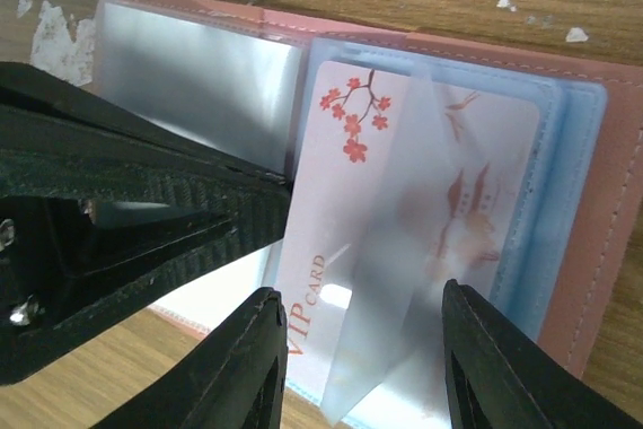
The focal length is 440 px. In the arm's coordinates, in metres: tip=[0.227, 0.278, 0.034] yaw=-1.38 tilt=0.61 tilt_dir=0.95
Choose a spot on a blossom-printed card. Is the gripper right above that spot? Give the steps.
Blossom-printed card: at (452, 209)
Spot straight below the gripper: (382, 298)
Gap right in the image ≈ 0.016 m
Gap up in the image ≈ 0.021 m
Image right, in the arm's axes = (cos(yaw), sin(yaw)) = (cos(-1.38), sin(-1.38)) = (0.190, -0.982)
Image up, in the arm's axes = (-sin(yaw), cos(yaw)) = (0.982, 0.190)
Move = gap right · image right + gap up · image up = 0.016 · (0.190, -0.982) + 0.021 · (0.982, 0.190) = (0.024, -0.012) m
Target = tip + move = (0.227, 0.278) + (0.024, -0.012) = (0.251, 0.266) m
Distance to move = √(0.024² + (-0.012)²) = 0.027 m
Lined up (within 0.02 m)? 0.027 ≥ 0.02, so no
